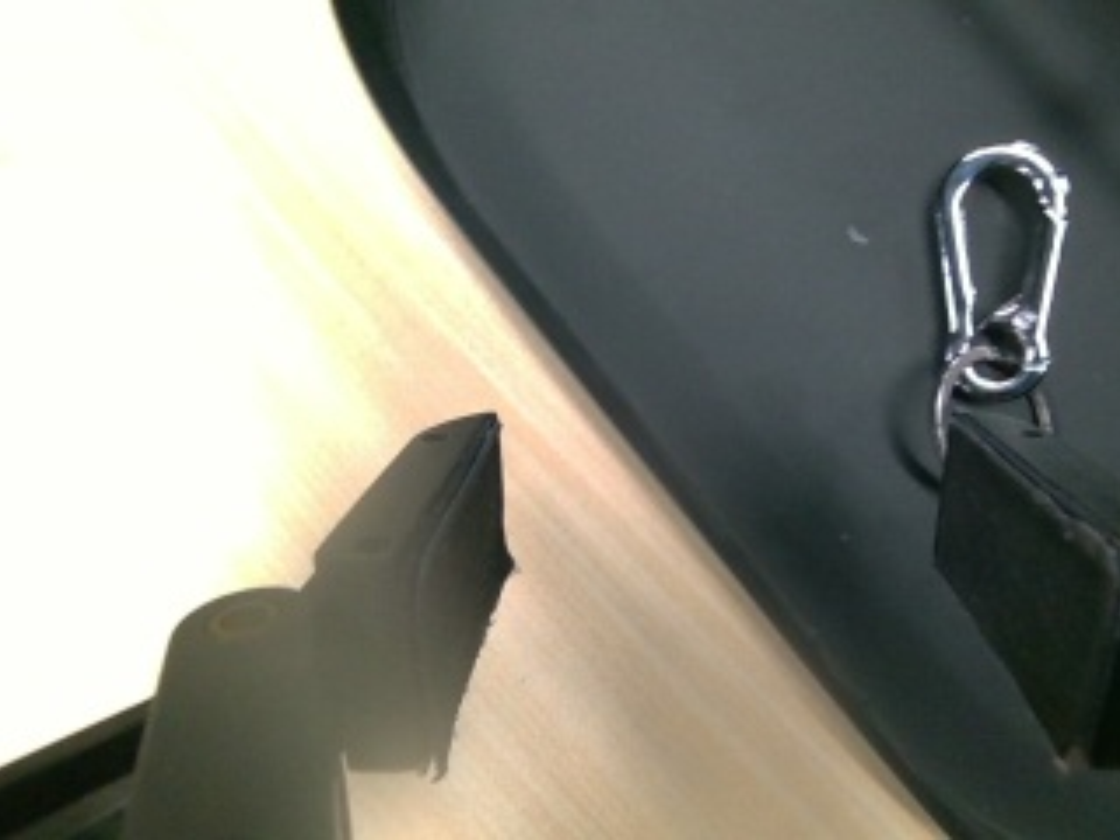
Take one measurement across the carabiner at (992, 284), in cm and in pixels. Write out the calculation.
Real size ≈ 5.0 cm
Opposite edges: (979, 395), (1010, 145)
Apparent size = √((1010 − 979)² + (395 − 145)²) = 252 px
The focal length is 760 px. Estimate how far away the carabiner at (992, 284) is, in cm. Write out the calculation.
Distance = focal length × real size / apparent size = 760 × 5.0 / 252 = 15.1 cm
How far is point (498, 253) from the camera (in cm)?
15.5
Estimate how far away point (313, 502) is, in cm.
15.8
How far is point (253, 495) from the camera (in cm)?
15.8
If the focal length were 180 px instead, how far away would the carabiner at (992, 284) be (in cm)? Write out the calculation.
Distance = focal length × real size / apparent size = 180 × 5.0 / 252 = 3.6 cm
